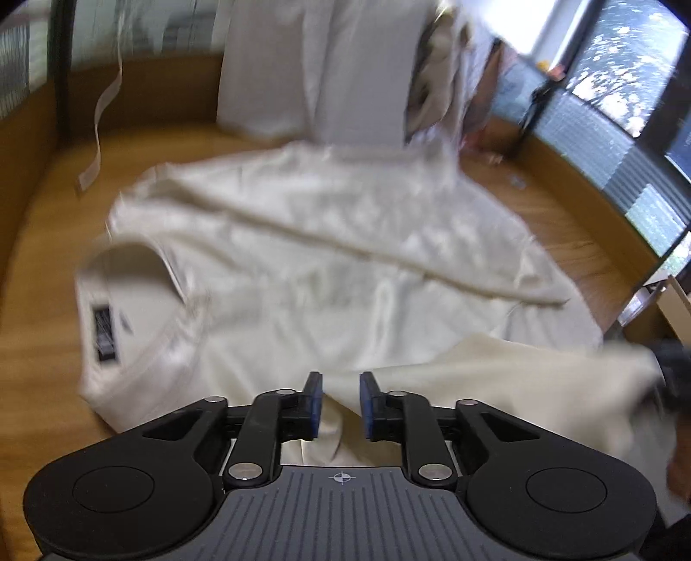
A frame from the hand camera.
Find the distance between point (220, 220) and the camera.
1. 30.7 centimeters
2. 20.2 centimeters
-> 1
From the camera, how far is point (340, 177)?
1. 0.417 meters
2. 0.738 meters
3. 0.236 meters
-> 1
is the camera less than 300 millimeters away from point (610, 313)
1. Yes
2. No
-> 2
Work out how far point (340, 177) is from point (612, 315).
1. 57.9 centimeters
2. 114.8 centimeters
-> 1
